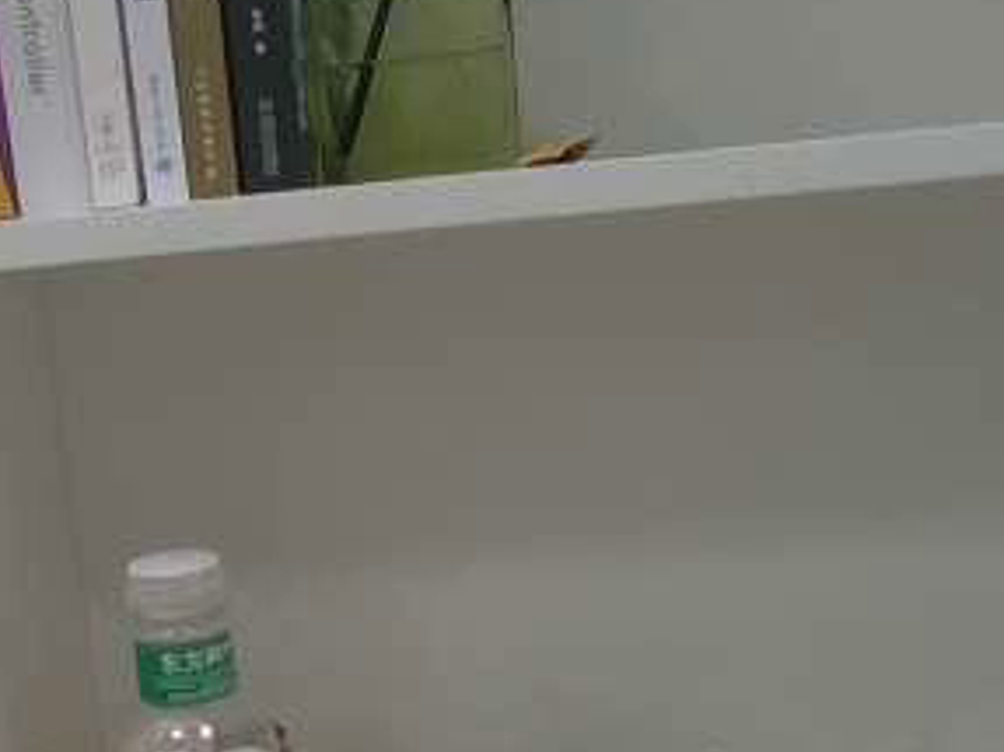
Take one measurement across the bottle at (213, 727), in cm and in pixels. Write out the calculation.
Physical size ≈ 6.1 cm
Edge pixels: (125, 736), (271, 722)
Size in the image = √((271 - 125)² + (736 - 722)²) = 147 px
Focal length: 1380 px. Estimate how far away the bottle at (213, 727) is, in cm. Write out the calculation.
Depth = focal length · physical size / size in the image = 1380 · 6.1 / 147 = 57.3 cm
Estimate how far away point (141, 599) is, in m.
0.557
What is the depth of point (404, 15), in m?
0.596
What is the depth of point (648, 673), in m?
0.775
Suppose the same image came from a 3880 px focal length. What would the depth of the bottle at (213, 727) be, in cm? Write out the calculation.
Depth = focal length · physical size / size in the image = 3880 · 6.1 / 147 = 161.0 cm
